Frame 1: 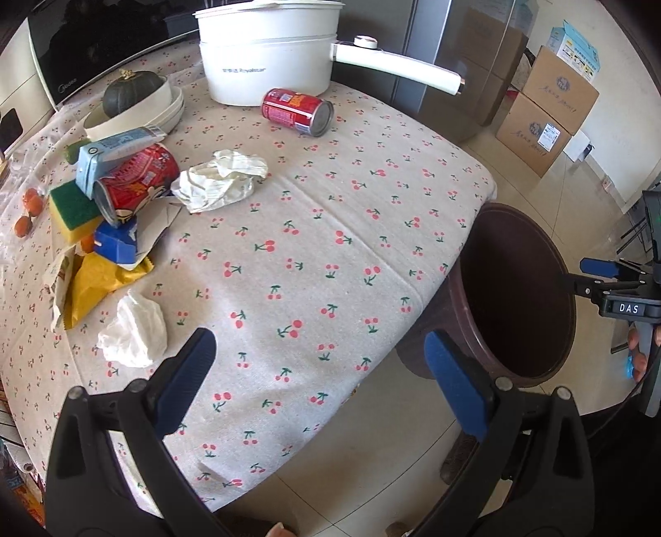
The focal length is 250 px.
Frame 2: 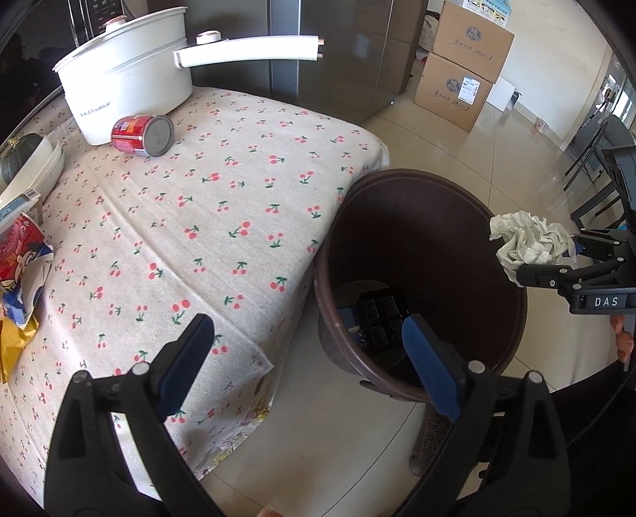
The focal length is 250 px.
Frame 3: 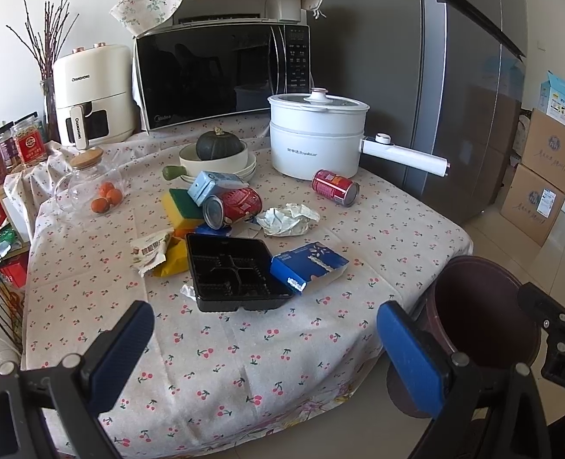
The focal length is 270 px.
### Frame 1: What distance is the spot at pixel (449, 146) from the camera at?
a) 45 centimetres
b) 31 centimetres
b

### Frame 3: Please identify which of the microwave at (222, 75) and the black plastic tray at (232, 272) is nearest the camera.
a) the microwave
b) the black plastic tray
b

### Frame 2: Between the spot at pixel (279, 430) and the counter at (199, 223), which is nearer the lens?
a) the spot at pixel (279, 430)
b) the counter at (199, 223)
b

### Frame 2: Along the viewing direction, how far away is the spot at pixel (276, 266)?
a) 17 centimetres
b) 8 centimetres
a

